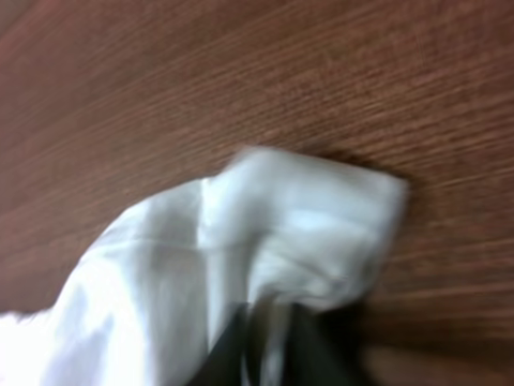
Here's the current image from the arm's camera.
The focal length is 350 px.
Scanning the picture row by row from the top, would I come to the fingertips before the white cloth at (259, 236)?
no
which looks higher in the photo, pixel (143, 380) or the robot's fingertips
the robot's fingertips
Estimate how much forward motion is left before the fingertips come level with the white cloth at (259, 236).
around 1.7 cm
